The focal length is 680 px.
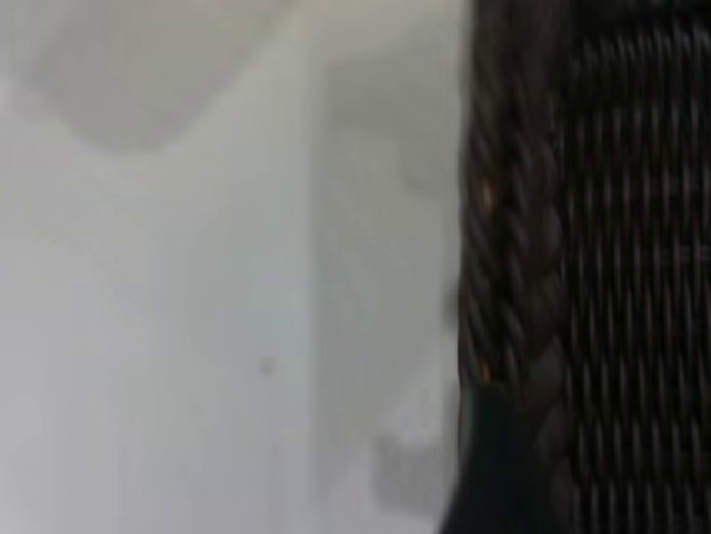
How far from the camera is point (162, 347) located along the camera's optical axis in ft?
1.03

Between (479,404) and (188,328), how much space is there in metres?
0.22

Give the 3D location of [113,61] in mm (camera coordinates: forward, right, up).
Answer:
(333, -121, 103)

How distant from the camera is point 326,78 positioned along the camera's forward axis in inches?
11.94

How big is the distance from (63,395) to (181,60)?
168 mm

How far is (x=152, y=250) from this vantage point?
0.32 meters

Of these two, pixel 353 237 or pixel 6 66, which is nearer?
pixel 353 237

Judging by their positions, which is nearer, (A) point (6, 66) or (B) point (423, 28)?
(B) point (423, 28)

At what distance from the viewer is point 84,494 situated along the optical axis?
1.048 ft

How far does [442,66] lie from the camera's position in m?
0.29

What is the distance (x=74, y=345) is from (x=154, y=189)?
0.274 ft

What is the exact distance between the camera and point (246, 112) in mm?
312

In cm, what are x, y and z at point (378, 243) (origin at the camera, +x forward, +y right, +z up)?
(29.1, 0.6, 1.4)

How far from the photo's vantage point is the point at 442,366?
27.9 cm

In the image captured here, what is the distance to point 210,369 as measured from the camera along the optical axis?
0.31 metres

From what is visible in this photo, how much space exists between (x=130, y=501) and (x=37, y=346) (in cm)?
8.8

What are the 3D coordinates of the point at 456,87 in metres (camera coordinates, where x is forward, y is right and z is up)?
(0.288, 0.039, 0.079)

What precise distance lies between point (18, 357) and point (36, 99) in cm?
12.8

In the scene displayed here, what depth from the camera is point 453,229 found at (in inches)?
11.15

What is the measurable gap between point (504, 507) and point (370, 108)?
0.23 meters
